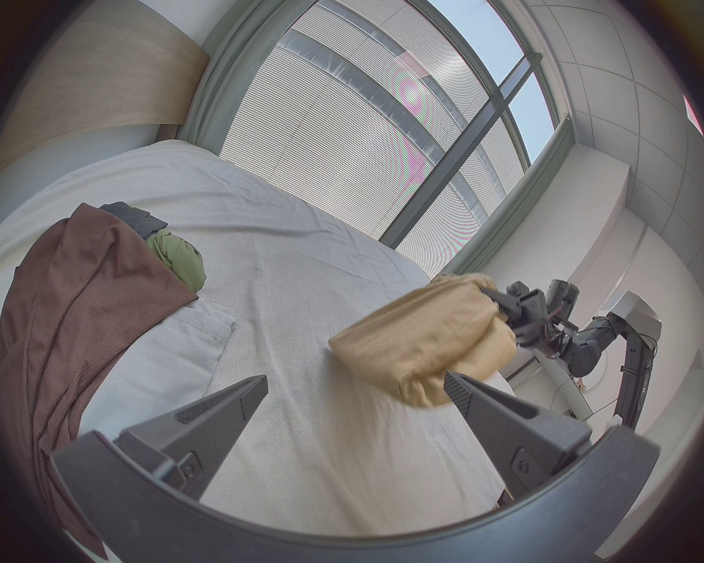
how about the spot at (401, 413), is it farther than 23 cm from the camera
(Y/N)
Y
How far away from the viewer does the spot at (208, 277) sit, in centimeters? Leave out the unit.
28.7
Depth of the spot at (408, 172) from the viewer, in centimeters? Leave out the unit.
126.6
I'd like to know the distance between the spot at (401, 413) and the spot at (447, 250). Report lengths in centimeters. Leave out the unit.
172.5
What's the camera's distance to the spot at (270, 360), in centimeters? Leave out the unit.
25.8
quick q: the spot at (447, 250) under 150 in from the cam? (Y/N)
Y
